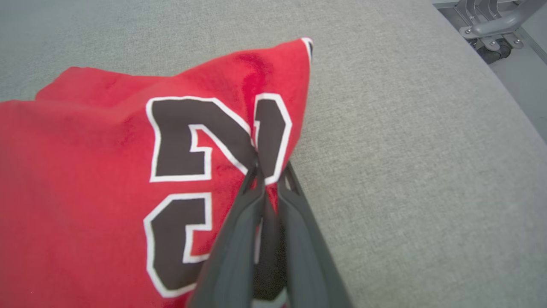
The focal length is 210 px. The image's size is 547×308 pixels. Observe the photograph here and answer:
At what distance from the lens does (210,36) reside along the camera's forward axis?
0.183 m

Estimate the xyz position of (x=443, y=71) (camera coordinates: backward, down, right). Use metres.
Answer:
(-0.170, -0.067, 0.144)

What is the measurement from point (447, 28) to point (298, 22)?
0.145 meters

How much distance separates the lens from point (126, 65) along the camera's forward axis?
6.70 inches

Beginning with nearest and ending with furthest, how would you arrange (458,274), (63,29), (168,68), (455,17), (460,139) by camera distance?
(458,274), (460,139), (168,68), (63,29), (455,17)

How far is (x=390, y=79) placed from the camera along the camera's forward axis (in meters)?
0.164

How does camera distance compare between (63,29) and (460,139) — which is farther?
(63,29)

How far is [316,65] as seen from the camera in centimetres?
16.8

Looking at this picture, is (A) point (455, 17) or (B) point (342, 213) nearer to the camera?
(B) point (342, 213)

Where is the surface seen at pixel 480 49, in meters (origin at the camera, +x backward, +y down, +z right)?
(-0.587, -0.300, 0.621)

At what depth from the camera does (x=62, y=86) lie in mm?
159

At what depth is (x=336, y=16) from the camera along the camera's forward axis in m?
0.192

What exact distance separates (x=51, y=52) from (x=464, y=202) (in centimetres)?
35.8

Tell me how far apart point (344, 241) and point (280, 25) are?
0.182 metres

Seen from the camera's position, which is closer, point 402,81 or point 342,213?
point 342,213

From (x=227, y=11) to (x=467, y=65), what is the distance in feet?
0.729

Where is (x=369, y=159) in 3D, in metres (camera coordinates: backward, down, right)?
(-0.138, 0.006, 0.065)

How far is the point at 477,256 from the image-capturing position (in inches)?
4.64

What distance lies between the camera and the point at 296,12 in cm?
19.5

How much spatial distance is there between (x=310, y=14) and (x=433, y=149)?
0.514 feet

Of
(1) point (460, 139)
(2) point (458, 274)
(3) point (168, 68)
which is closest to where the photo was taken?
(2) point (458, 274)

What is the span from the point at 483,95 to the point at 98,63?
32.2 cm

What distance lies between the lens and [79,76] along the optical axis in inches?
6.45
